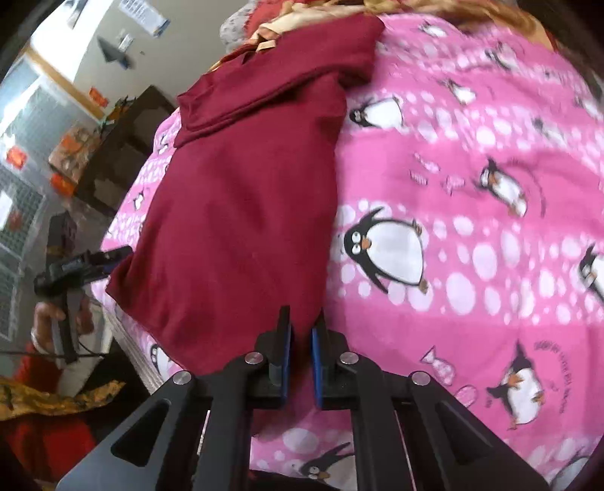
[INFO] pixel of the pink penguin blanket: <472, 227>
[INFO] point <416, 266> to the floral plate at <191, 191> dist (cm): Not in this picture
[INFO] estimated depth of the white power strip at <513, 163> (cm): Not in the image
